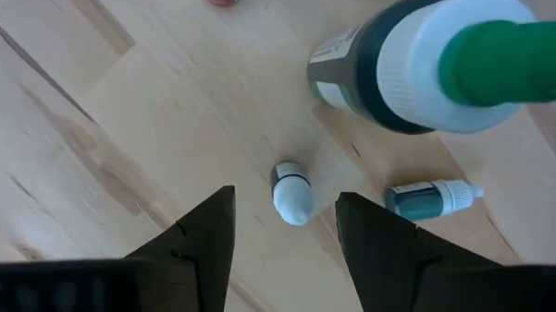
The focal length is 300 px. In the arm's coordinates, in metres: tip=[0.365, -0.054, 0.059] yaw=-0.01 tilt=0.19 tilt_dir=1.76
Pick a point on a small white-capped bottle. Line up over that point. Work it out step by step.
Small white-capped bottle: at (290, 192)
Going straight down, the gripper lands at: (288, 186)
Offset right in the picture ≈ 0.001 m
Offset up in the picture ≈ -0.003 m
Picture right, in the arm's axes = (cos(yaw), sin(yaw)) = (cos(-0.01), sin(-0.01)) = (1.000, -0.010)
Picture up, in the arm's axes = (-sin(yaw), cos(yaw)) = (0.010, 1.000)
Move = offset right · picture right + offset up · picture up = 0.001 · (1.000, -0.010) + (-0.003) · (0.010, 1.000) = (0.001, -0.003) m
New position = tip + move = (0.365, -0.054) + (0.001, -0.003) = (0.366, -0.057) m
Distance to move = √(0.001² + (-0.003)²) = 0.003 m
Lined up to begin with (within 0.02 m)? 0.003 < 0.02, so yes
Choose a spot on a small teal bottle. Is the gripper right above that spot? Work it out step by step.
Small teal bottle: at (431, 198)
Going straight down, the gripper lands at: (288, 186)
Offset right in the picture ≈ 0.072 m
Offset up in the picture ≈ -0.012 m
Picture right, in the arm's axes = (cos(yaw), sin(yaw)) = (cos(-0.01), sin(-0.01)) = (1.000, -0.010)
Picture up, in the arm's axes = (-sin(yaw), cos(yaw)) = (0.010, 1.000)
Move = offset right · picture right + offset up · picture up = 0.072 · (1.000, -0.010) + (-0.012) · (0.010, 1.000) = (0.072, -0.013) m
New position = tip + move = (0.365, -0.054) + (0.072, -0.013) = (0.437, -0.067) m
Distance to move = √(0.072² + (-0.013)²) = 0.073 m
Lined up (within 0.02 m)? 0.073 ≥ 0.02, so no
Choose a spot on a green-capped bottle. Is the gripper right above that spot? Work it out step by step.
Green-capped bottle: at (426, 63)
Going straight down, the gripper lands at: (288, 186)
Offset right in the picture ≈ 0.025 m
Offset up in the picture ≈ 0.042 m
Picture right, in the arm's axes = (cos(yaw), sin(yaw)) = (cos(-0.01), sin(-0.01)) = (1.000, -0.010)
Picture up, in the arm's axes = (-sin(yaw), cos(yaw)) = (0.010, 1.000)
Move = offset right · picture right + offset up · picture up = 0.025 · (1.000, -0.010) + 0.042 · (0.010, 1.000) = (0.025, 0.042) m
New position = tip + move = (0.365, -0.054) + (0.025, 0.042) = (0.390, -0.012) m
Distance to move = √(0.025² + 0.042²) = 0.049 m
Lined up (within 0.02 m)? 0.049 ≥ 0.02, so no
